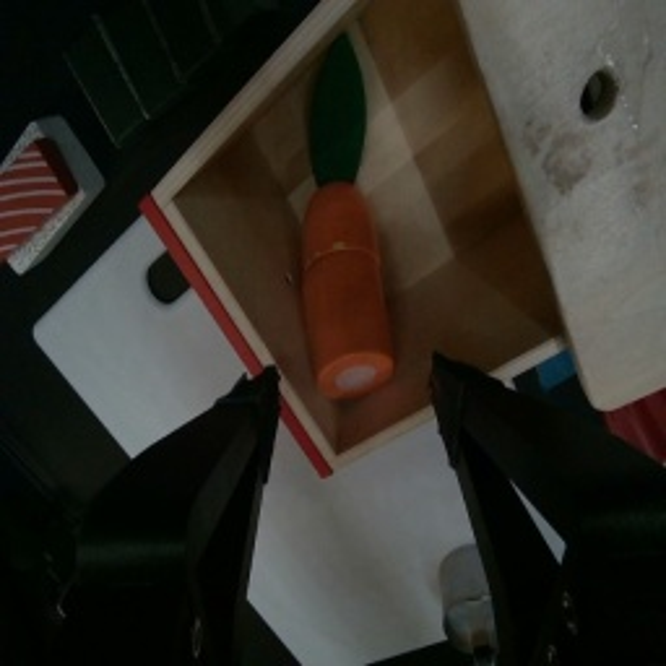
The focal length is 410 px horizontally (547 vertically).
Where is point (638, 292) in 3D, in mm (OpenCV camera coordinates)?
(92, -9, 121)

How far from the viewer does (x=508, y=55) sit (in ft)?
0.341

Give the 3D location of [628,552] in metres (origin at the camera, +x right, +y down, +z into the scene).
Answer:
(0.052, 0.029, 0.071)

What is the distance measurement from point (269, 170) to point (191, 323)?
4.14 inches

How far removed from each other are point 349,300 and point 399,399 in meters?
0.039

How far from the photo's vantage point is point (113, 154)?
238 millimetres

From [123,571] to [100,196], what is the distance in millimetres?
229

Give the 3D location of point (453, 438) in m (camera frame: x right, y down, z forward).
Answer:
(0.037, 0.024, 0.126)

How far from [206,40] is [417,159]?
0.368 feet

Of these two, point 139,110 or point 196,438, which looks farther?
point 139,110

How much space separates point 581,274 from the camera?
122 millimetres

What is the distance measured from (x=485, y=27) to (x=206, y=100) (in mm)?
164

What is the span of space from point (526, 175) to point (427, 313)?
99 mm

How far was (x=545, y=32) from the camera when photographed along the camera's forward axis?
0.101 m

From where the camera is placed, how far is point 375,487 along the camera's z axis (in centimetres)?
31.1

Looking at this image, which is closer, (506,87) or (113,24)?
(506,87)

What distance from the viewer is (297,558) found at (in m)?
0.355

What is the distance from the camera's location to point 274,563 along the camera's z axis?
36.2 cm

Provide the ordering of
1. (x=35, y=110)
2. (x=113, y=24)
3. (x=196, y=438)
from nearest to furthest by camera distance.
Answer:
(x=196, y=438) < (x=113, y=24) < (x=35, y=110)

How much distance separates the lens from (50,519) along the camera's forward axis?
0.372 meters

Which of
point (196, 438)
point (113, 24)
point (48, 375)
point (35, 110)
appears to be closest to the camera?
point (196, 438)

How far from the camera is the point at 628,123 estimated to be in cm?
10.5

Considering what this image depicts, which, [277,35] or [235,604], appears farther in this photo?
[277,35]
